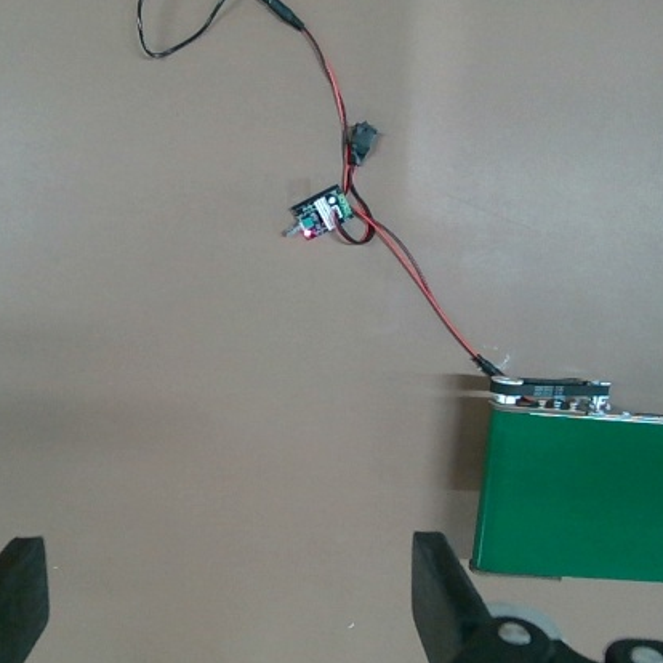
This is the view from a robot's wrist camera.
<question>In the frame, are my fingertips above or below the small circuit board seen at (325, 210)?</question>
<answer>below</answer>
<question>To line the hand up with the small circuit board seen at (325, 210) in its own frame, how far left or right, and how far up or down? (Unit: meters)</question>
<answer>0.059 meters to the right, 0.122 meters up</answer>
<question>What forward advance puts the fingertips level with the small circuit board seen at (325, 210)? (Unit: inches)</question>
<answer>16.8 inches</answer>
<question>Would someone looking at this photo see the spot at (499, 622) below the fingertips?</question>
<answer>yes</answer>
